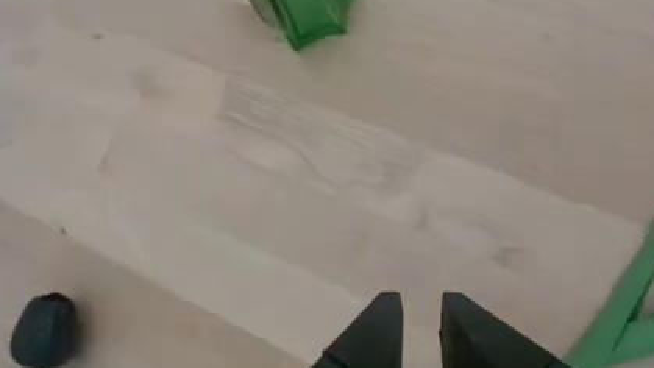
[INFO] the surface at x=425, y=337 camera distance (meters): 0.264
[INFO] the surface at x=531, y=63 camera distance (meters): 0.278
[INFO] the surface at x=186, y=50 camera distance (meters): 0.355
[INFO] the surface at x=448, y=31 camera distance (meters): 0.298
